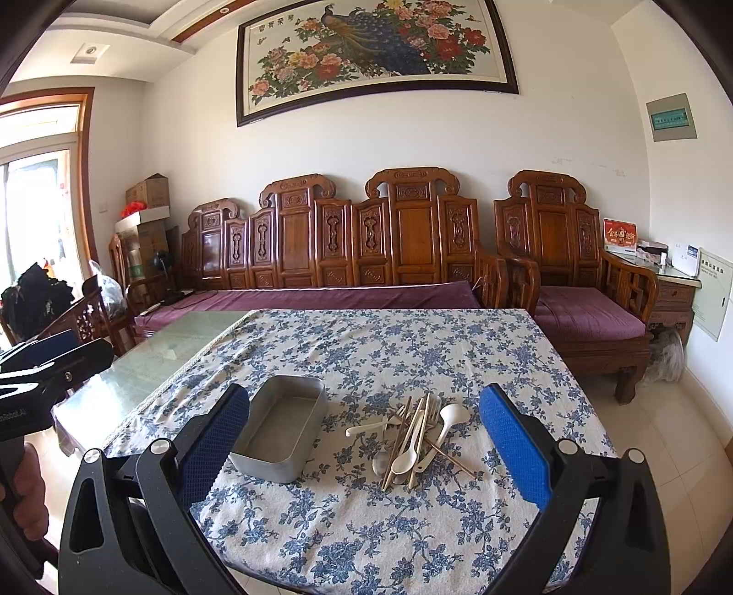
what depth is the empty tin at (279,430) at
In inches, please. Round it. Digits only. 18
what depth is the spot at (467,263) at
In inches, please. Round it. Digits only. 56
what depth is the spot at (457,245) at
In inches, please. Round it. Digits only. 56
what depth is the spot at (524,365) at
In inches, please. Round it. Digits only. 22
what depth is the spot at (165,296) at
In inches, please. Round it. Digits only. 66
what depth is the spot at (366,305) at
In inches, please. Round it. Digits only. 51
